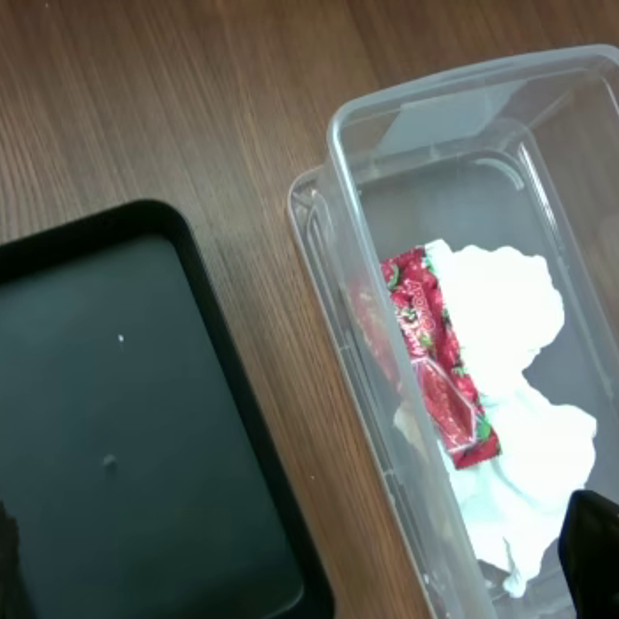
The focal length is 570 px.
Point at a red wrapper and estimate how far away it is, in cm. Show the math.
Position in the image: (450, 390)
Edge pixels: (399, 256), (476, 462)
Size in pixels = √((476 − 399)² + (462 − 256)²) = 220 px
Actual size ≈ 13.5 cm
Distance = focal length × actual size ÷ size in pixels = 570 × 13.5 ÷ 220 = 35.0 cm
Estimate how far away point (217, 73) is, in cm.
39.1
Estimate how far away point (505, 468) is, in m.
0.359
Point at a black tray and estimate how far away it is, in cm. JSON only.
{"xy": [59, 381], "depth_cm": 34.8}
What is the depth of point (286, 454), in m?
0.365
